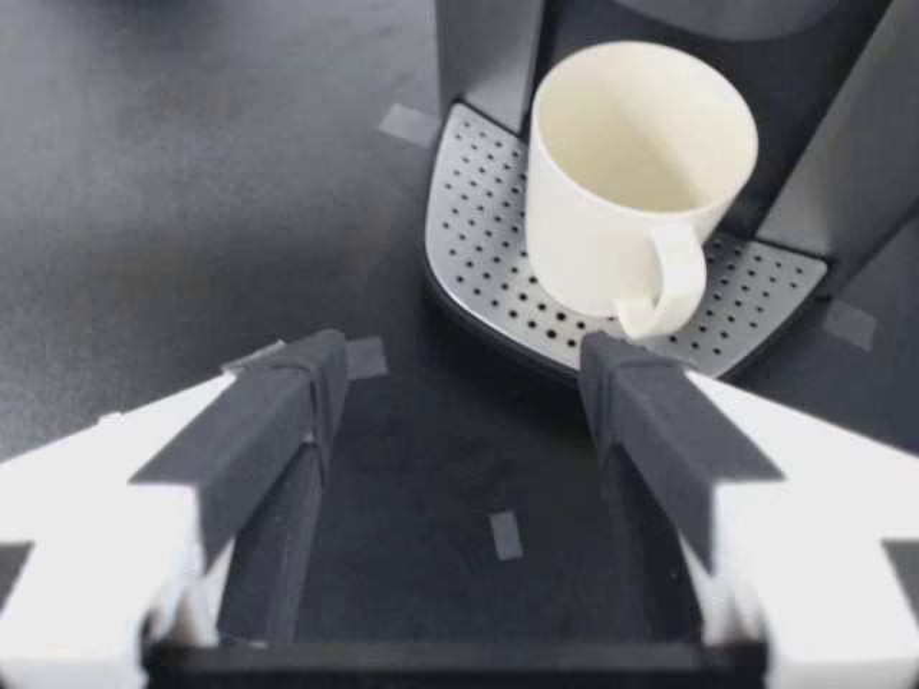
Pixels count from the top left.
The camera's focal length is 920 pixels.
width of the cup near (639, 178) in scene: 7.2 centimeters.
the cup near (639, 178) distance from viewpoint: 39.0 centimeters.
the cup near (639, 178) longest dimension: 10.8 centimeters.
